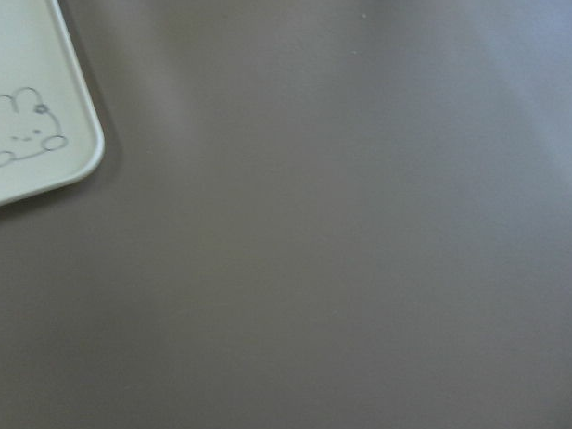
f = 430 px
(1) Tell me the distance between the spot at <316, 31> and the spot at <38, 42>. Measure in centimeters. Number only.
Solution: 24.5
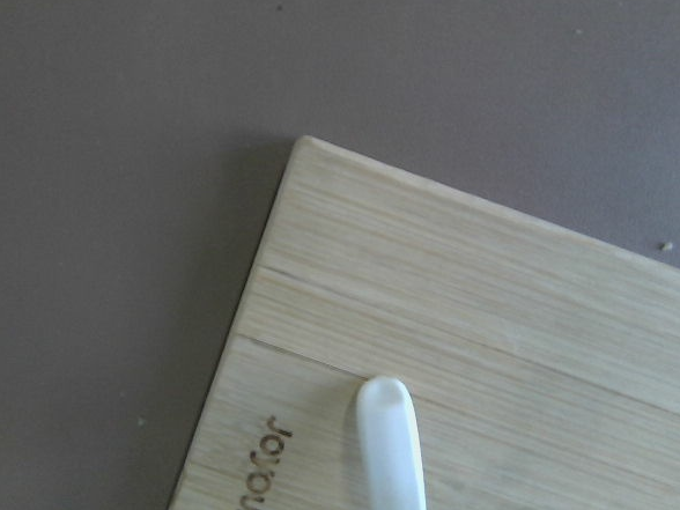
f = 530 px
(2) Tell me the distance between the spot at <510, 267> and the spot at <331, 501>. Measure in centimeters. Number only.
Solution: 9.2
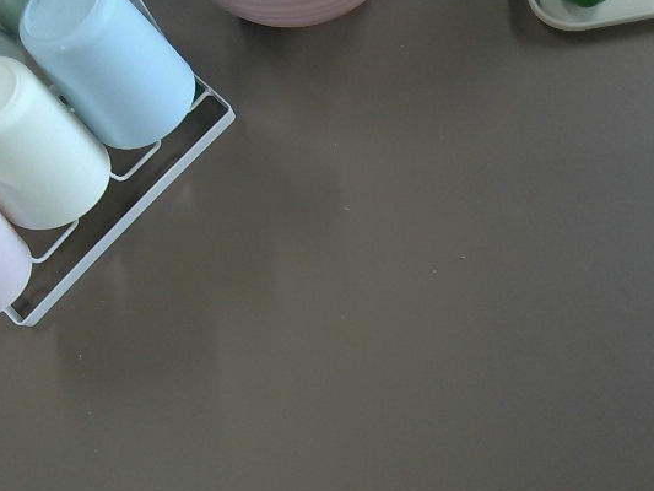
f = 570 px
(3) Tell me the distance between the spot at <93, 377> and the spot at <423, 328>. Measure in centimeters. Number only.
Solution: 23.8
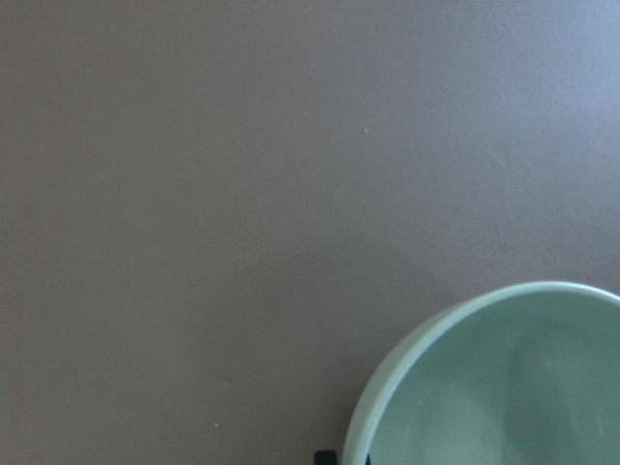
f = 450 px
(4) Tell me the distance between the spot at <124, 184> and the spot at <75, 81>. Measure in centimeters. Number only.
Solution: 4.1
